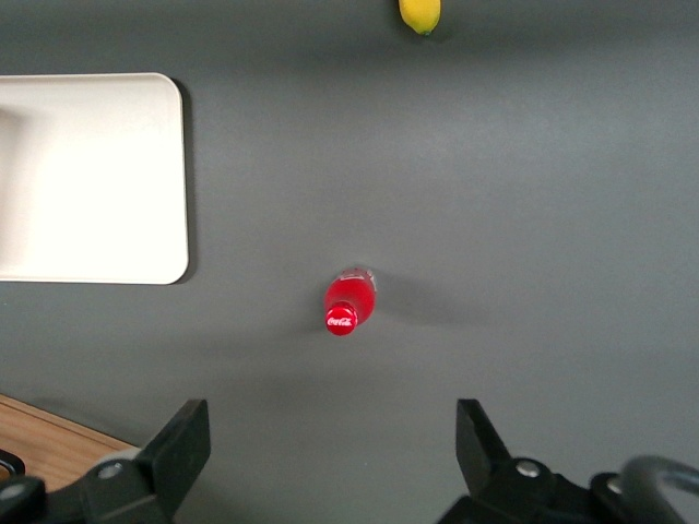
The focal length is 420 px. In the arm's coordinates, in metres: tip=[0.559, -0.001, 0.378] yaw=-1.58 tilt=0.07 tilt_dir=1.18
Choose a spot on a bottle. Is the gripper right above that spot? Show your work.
Bottle: pixel (351, 295)
Going straight down, the gripper lands at: (367, 279)
Error right in the picture ~ -0.013 m
Error up in the picture ~ -0.005 m
Picture right, in the arm's axes = (cos(yaw), sin(yaw)) = (cos(-1.58), sin(-1.58)) = (-0.009, -1.000)
Picture up, in the arm's axes = (-sin(yaw), cos(yaw)) = (1.000, -0.009)
Move = error right * picture right + error up * picture up = -0.013 * (-0.009, -1.000) + (-0.005) * (1.000, -0.009) = (-0.005, 0.013) m
Target = tip + move = (0.559, -0.001) + (-0.005, 0.013) = (0.554, 0.012) m
Distance to move = sqrt((-0.005)**2 + 0.013**2) = 0.014 m
Lined up (within 0.02 m)? 0.014 < 0.02, so yes
